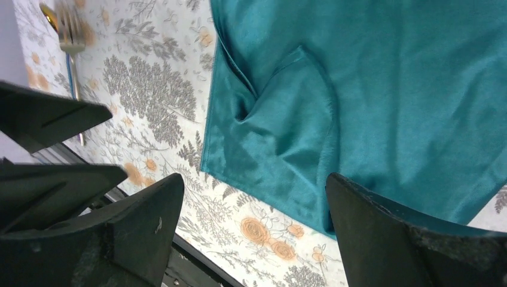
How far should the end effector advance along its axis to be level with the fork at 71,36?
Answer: Around 23.7 centimeters.
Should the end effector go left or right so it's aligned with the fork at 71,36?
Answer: Left.
